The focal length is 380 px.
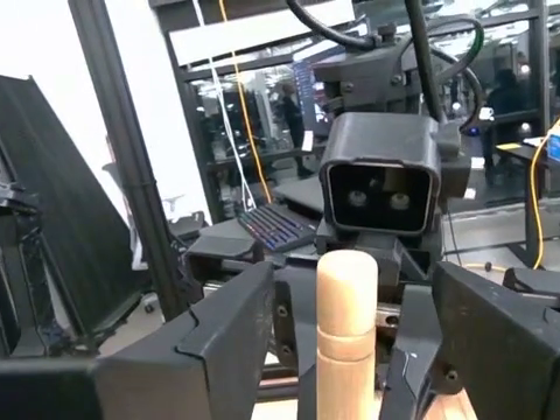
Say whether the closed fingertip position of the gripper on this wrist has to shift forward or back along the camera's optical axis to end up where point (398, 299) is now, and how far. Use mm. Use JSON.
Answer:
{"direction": "forward", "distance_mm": 53}

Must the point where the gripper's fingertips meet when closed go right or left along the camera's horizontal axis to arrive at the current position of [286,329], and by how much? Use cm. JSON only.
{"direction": "left", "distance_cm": 2.1}

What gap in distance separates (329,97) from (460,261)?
110.83 inches

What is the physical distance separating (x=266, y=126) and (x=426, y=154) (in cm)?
358.1

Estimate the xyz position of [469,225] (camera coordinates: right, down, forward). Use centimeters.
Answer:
(168.7, 14.0, 319.1)

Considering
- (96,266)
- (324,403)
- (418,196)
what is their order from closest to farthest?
1. (324,403)
2. (418,196)
3. (96,266)

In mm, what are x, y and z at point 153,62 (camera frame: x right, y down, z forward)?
(-1096, -1294, 3453)

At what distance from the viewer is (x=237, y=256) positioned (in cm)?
18.6

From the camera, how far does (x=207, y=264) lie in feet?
0.63

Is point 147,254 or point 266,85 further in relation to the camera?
point 266,85

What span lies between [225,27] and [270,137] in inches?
40.28

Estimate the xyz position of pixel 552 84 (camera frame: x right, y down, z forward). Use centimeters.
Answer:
(244.0, -113.0, 310.8)

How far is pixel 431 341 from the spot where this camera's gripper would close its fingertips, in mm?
52

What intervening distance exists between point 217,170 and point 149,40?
1.26 meters

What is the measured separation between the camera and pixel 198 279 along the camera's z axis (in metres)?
0.19

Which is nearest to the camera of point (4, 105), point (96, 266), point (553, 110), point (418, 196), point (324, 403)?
point (324, 403)

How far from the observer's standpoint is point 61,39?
2.95 metres

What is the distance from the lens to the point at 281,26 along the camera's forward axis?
336.0 cm

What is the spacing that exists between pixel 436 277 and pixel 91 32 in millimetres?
561

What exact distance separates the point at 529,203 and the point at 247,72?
2594 mm

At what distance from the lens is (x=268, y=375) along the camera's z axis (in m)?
0.68

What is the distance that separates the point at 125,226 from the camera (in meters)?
3.18

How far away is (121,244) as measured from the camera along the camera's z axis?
311.1 cm

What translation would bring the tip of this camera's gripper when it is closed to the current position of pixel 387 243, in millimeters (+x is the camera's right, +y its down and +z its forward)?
(26, -3, 61)

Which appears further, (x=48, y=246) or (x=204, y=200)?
(x=204, y=200)

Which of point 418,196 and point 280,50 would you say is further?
point 280,50

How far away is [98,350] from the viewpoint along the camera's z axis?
2584 millimetres
